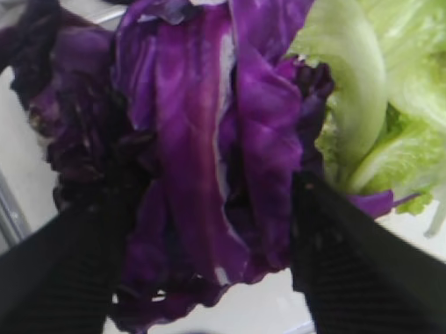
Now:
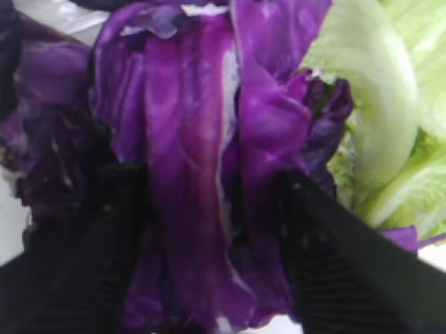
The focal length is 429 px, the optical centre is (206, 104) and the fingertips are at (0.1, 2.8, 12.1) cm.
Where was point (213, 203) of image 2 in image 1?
[211, 163]
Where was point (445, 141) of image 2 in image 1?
[414, 118]
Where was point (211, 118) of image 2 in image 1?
[209, 89]
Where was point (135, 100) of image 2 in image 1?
[148, 75]
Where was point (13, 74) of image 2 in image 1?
[50, 53]
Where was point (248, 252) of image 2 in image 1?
[249, 217]
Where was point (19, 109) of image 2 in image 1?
[53, 82]
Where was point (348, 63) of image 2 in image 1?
[328, 49]
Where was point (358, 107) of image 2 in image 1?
[338, 89]
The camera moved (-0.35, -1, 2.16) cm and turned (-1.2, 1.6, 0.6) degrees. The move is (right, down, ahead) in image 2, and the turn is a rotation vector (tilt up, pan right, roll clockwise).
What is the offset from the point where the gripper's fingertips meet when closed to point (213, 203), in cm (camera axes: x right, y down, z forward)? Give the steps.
In image 1: (211, 163)
Lens distortion: small
Corrected for the turn = (211, 163) rotated by (1.2, -1.6, -0.6) degrees = (200, 154)
Disparity in y = 154 - 203 = -49 px
Pixels from centre = 154 - 104 = 50 px
Depth = (focal length * move down - pixels from centre * move ahead) / disparity = (429 * (-1) - 50 * 2.16) / (-49) = (-429 - 108) / (-49) = -537 / (-49) = 11.0 cm
Right of the camera = (x - centre x) * depth / focal length = (213 - 206) * 11.0 / 429 = 0.2 cm
Down from the camera = (y - centre y) * depth / focal length = (203 - 104) * 11.0 / 429 = 2.5 cm
Offset = (right, down, depth) - fingertips = (0.2, 2.5, 11.0) - (0.1, 2.8, 12.1) = (0.1, -0.3, -1.1) cm
Would closing now pinch that exact spot? yes
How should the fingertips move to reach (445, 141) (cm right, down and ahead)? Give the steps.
In image 1: (414, 118)
Lens distortion: small
Corrected for the turn = (414, 118) rotated by (1.2, -1.6, -0.6) degrees = (399, 107)
Disparity in x = 399 - 445 = -46 px
Pixels from centre = 399 - 206 = 193 px
Depth = (focal length * move right - pixels from centre * move ahead) / disparity = (429 * (-0.35) - 193 * 2.16) / (-46) = (-150.15 - 416.88) / (-46) = -567.03 / (-46) = 12.3 cm
Right of the camera = (x - centre x) * depth / focal length = (445 - 206) * 12.3 / 429 = 6.9 cm
Down from the camera = (y - centre y) * depth / focal length = (141 - 104) * 12.3 / 429 = 1.1 cm
Offset = (right, down, depth) - fingertips = (6.9, 1.1, 12.3) - (0.1, 2.8, 12.1) = (6.8, -1.7, 0.2) cm
Would closing now pinch that exact spot? no
